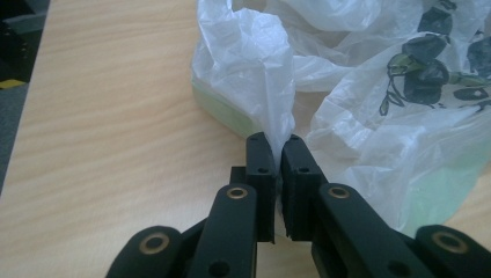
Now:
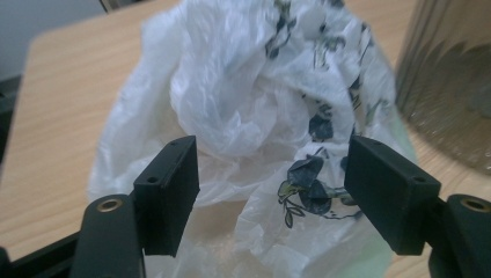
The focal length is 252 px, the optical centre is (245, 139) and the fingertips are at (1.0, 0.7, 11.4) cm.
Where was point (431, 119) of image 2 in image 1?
out of view
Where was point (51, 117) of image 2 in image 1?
[87, 22]
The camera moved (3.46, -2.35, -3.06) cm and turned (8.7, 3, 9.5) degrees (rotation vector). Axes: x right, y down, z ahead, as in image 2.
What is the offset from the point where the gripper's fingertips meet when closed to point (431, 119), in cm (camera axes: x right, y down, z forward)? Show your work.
Match in image 1: out of view, so can't triangulate
Estimated depth ~ 20.7 cm
Right of the camera = (x - centre x) * depth / focal length = (431 - 245) * 20.7 / 252 = 15.3 cm
Down from the camera = (y - centre y) * depth / focal length = (119 - 139) * 20.7 / 252 = -1.6 cm
From the fingertips = (right, down, depth) - fingertips = (15.3, -1.6, 20.7) - (1.0, 0.7, 11.4) = (14.3, -2.3, 9.3) cm
Is that point where the fingertips would close? no
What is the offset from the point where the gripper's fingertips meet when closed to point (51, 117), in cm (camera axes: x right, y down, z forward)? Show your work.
Match in image 1: (87, 22)
Lens distortion: small
With the camera's turn undone = (87, 22) rotated by (-8.7, -3, -9.5) degrees = (62, 90)
Disparity in y = 90 - 117 = -27 px
Pixels from centre = 90 - 139 = -49 px
Depth = (focal length * move down - pixels from centre * move ahead) / disparity = (252 * (-2.35) - (-49) * (-3.06)) / (-27) = (-592.2 - 149.94) / (-27) = -742.14 / (-27) = 27.5 cm
Right of the camera ~ -21.4 cm
Down from the camera ~ -2.4 cm
From the fingertips = (right, down, depth) - fingertips = (-21.4, -2.4, 27.5) - (1.0, 0.7, 11.4) = (-22.4, -3.1, 16.1) cm
Is that point where the fingertips would close? no
